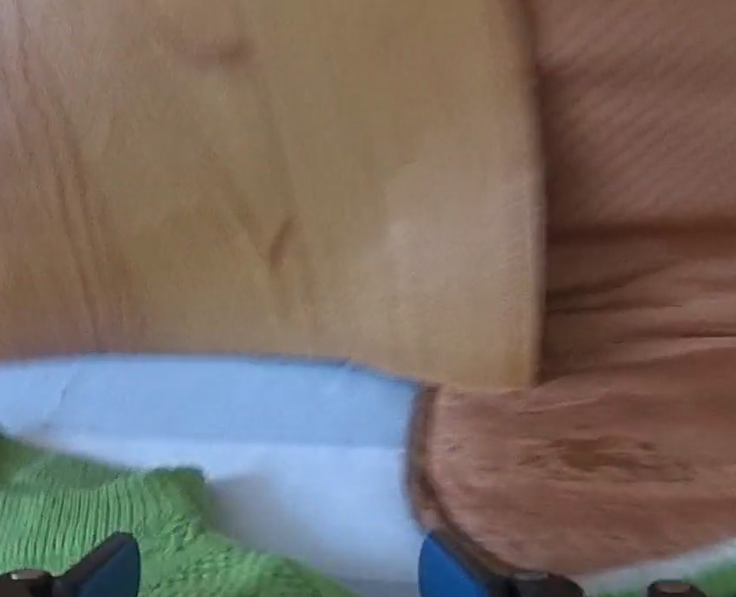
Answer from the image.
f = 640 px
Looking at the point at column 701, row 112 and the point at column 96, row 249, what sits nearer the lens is the point at column 701, row 112.
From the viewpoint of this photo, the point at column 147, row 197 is 23.5 cm away.
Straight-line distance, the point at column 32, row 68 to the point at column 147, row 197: 6.9 cm.
